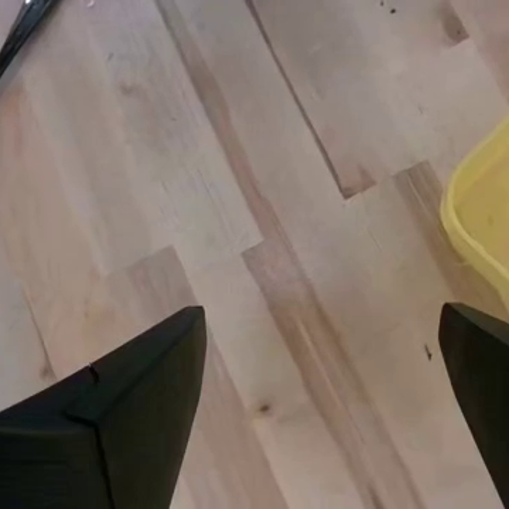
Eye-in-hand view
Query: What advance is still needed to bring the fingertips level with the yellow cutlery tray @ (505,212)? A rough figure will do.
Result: 11 centimetres.
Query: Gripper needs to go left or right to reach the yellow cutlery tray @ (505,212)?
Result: Going by the photo, right.
